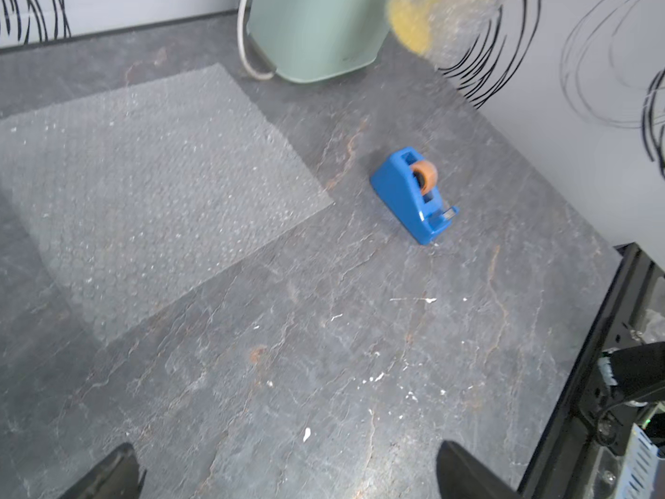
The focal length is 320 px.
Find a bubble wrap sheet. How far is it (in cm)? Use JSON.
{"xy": [153, 179], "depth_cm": 35.0}
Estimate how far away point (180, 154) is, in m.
0.373
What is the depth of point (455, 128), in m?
0.565
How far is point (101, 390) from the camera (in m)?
0.259
